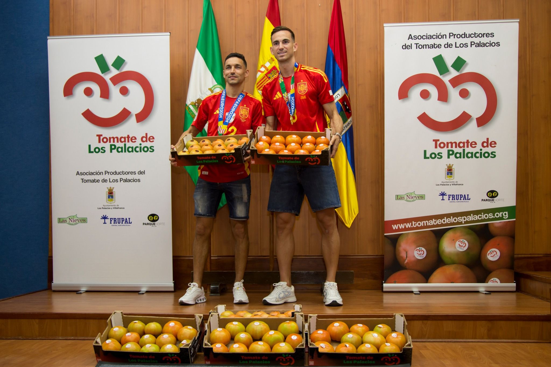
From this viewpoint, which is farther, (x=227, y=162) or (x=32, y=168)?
(x=32, y=168)

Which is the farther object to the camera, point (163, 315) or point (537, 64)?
point (537, 64)

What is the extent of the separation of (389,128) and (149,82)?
1.90 m

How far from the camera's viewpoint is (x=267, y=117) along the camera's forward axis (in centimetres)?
280

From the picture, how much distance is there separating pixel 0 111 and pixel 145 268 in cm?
183

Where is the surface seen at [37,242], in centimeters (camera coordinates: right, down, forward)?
(-205, 51, 356)

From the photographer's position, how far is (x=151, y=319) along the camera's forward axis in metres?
2.19

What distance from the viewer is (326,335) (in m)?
2.00

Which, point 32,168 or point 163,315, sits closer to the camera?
point 163,315

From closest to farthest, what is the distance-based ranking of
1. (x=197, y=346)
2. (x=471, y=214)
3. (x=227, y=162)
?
1. (x=197, y=346)
2. (x=227, y=162)
3. (x=471, y=214)

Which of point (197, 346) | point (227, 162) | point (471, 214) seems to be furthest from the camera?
point (471, 214)

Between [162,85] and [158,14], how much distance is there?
77 cm

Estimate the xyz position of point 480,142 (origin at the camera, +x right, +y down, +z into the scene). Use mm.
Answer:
(1533, -308, 3092)

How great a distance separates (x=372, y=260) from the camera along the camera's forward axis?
3.44 m

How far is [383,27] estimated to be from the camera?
3422 mm

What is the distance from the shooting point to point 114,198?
3.25m

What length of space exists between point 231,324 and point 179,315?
0.55 meters

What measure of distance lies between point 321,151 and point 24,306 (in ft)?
7.25

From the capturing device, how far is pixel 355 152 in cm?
349

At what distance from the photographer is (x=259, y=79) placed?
3.23 meters

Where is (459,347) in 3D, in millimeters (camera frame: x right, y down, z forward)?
(1010, 903, 2275)

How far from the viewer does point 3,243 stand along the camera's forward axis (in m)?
3.40

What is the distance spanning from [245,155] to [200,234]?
724 mm
